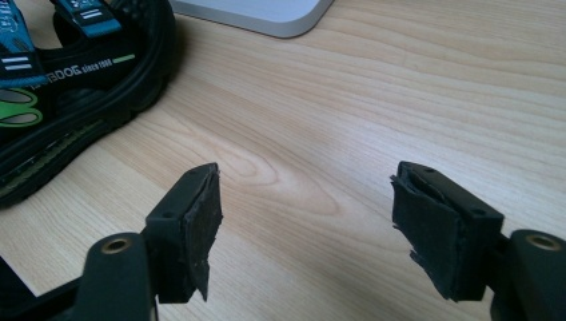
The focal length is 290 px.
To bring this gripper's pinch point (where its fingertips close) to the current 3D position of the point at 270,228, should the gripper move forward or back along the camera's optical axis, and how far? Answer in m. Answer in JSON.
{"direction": "forward", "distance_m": 0.035}

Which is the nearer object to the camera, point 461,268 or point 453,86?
point 461,268

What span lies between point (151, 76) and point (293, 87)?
0.308 ft

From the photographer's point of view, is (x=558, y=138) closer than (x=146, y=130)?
Yes

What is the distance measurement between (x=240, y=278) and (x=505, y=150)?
0.470ft

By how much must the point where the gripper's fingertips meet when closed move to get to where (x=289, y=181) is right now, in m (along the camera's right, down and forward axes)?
(-0.005, 0.005, 0.045)

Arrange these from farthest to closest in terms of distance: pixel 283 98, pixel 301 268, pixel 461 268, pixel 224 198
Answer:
pixel 283 98
pixel 224 198
pixel 301 268
pixel 461 268

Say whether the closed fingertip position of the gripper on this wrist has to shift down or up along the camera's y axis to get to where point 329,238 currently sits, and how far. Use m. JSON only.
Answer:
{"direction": "down", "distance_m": 0.031}

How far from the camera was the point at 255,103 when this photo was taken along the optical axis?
18.7cm

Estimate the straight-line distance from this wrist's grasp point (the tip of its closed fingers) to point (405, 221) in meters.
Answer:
0.039

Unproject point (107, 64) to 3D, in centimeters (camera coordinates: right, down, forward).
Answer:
(-10.6, -5.8, 17.4)

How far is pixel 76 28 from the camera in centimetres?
17.5

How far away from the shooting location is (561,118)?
0.472ft

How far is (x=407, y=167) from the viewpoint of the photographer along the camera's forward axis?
0.093 m

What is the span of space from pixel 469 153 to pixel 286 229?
99 millimetres

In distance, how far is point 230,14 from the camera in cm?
21.9

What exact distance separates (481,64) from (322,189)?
4.69 inches

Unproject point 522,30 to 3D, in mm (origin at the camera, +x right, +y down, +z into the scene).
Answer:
(144, -78, 173)

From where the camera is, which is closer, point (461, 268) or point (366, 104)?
point (461, 268)

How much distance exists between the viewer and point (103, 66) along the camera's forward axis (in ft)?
0.568

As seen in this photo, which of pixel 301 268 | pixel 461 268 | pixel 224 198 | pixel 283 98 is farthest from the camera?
pixel 283 98

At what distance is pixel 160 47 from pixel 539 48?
0.756 feet

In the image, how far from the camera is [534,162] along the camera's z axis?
13.6 centimetres

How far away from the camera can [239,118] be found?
0.606ft

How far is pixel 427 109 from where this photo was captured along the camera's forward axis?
0.528 feet

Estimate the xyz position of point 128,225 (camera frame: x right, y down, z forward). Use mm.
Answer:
(-87, 37, 164)

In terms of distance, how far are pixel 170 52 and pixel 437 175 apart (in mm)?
185
